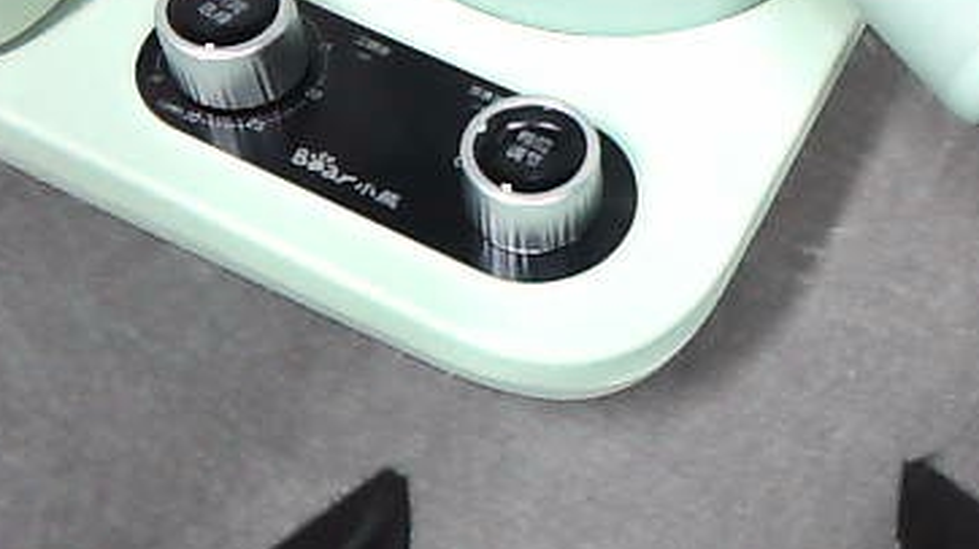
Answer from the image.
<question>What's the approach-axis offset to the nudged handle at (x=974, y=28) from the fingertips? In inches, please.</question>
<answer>5.6 inches.</answer>
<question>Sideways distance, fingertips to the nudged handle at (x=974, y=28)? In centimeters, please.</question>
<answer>Right: 6.6 centimeters.</answer>
